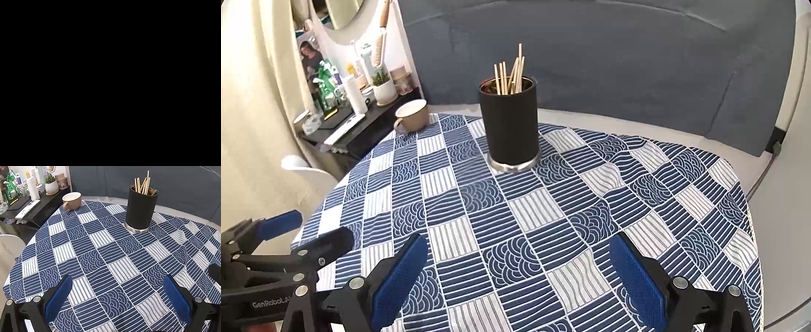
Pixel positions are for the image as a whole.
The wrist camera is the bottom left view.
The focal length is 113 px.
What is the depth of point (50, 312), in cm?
6.1
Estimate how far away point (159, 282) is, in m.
0.31
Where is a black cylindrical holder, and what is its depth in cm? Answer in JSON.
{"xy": [141, 209], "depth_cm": 37.6}
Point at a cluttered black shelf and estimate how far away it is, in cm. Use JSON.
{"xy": [43, 206], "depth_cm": 45.5}
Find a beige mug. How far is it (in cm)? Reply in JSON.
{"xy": [71, 201], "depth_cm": 47.9}
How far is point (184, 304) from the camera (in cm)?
6.6
